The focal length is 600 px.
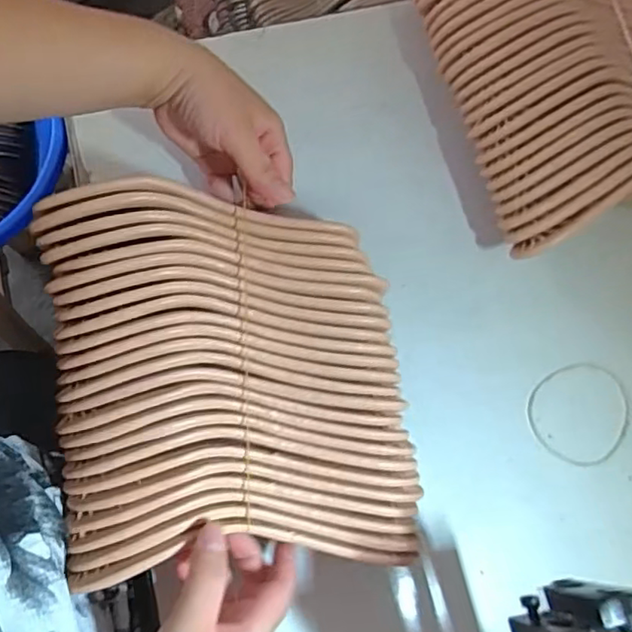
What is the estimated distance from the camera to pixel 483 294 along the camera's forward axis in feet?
1.666

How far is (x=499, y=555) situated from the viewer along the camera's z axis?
0.440 m

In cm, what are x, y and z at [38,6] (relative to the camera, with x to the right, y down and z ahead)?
(-16.7, -18.4, 34.2)

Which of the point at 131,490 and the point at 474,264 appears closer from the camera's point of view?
the point at 131,490

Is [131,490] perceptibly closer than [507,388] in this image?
Yes

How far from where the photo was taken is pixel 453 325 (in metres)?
0.495

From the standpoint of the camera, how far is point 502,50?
19.01 inches

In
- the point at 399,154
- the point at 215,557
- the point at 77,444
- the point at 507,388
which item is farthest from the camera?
the point at 399,154

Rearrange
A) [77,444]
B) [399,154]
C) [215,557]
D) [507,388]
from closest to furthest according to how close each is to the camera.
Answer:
[215,557] < [77,444] < [507,388] < [399,154]

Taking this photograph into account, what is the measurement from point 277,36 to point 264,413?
0.340m

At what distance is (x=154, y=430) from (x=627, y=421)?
0.339 m

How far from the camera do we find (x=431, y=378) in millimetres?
478

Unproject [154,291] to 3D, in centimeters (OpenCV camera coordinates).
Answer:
(-10.8, -1.6, 38.0)

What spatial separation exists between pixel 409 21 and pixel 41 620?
1.751ft

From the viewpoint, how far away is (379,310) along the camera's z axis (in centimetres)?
42.8

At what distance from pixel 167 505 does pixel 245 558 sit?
0.075 meters

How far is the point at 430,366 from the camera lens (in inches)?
18.95

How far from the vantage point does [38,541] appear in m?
0.293

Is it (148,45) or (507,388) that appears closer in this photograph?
(148,45)

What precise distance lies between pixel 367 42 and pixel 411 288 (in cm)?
22.0

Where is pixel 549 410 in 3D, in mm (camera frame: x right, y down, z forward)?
(158, 71, 482)

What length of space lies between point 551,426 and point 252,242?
251mm

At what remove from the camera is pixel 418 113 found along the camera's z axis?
1.789ft
